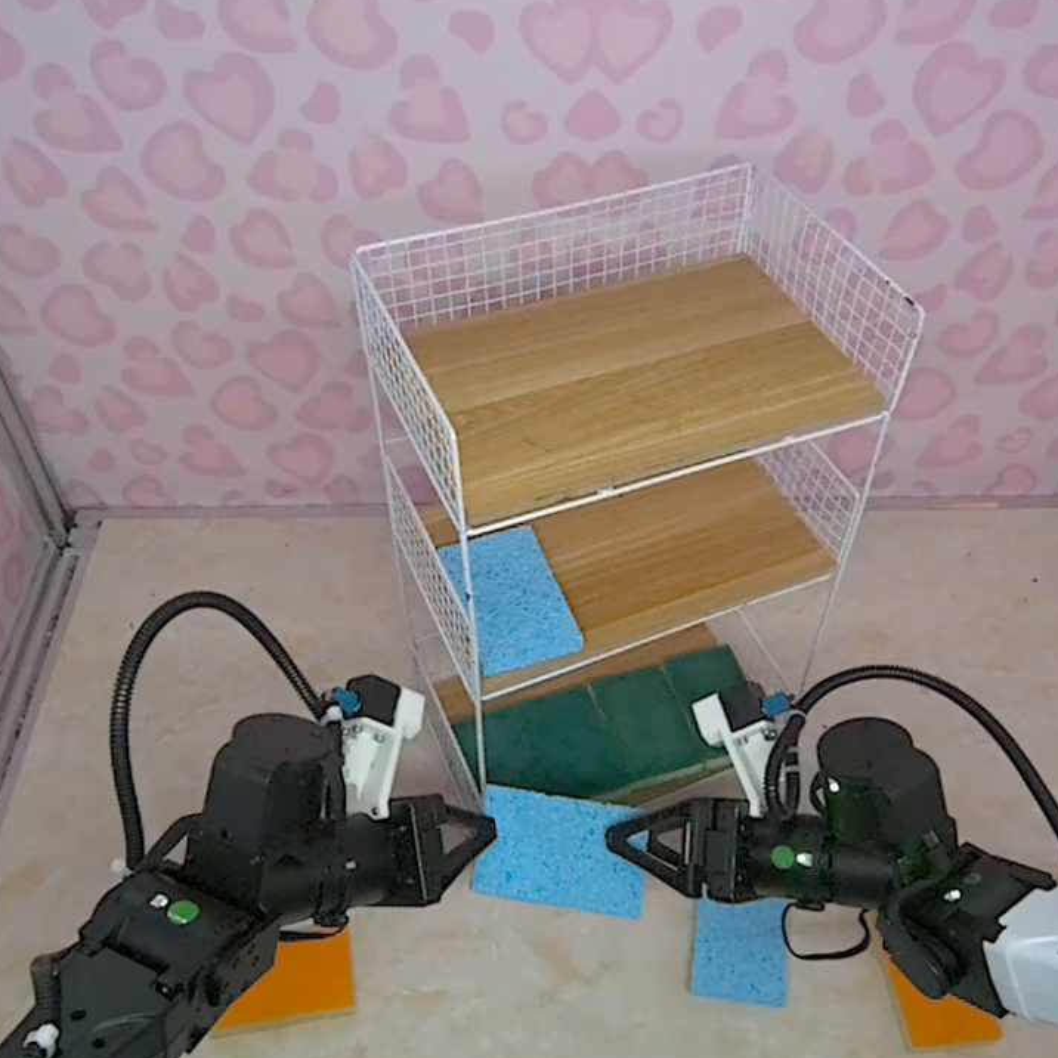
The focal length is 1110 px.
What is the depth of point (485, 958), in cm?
90.9
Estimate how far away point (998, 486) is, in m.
1.259
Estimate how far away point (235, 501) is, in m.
1.258
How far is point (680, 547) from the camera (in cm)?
85.8
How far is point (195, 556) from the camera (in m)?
1.200
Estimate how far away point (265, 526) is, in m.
1.233
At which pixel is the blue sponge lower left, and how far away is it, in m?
(522, 611), 0.804 m
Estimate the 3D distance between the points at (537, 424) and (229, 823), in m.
0.306
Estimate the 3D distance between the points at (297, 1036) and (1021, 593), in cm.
83.5
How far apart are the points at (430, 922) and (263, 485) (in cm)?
55.3
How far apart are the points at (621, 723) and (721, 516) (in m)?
0.241
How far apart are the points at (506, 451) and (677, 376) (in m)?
0.135
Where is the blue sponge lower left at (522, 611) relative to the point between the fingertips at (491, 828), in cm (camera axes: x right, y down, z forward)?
2.2, -15.2, 3.0
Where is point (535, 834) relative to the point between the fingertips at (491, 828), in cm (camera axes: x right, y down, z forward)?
3.1, 0.5, 0.2
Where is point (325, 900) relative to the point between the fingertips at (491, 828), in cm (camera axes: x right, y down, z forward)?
-9.4, 1.9, -11.8
